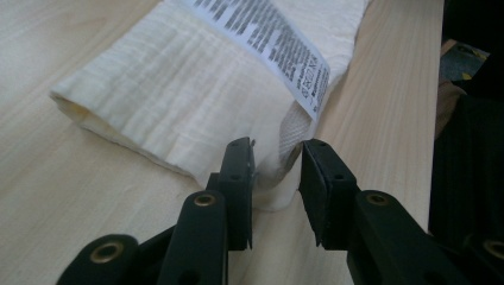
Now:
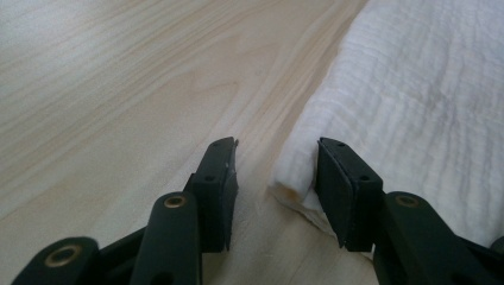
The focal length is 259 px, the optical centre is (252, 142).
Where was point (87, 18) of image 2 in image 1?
out of view
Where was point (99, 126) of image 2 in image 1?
out of view
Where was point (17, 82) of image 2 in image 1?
out of view
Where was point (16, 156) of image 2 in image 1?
out of view
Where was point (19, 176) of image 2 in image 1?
out of view
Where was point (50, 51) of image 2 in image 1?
out of view
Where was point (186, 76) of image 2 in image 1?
[62, 16]
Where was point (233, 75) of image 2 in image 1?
[103, 13]
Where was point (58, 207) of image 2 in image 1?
out of view
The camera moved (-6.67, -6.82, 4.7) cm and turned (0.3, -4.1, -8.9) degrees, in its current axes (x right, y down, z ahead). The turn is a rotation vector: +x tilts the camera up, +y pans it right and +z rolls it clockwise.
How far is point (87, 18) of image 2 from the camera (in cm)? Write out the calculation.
Same point in image 1: out of view, so can't triangulate
Estimated depth ≈ 14.2 cm
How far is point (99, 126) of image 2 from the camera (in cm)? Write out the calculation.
Same point in image 1: out of view, so can't triangulate
Estimated depth ≈ 11.4 cm
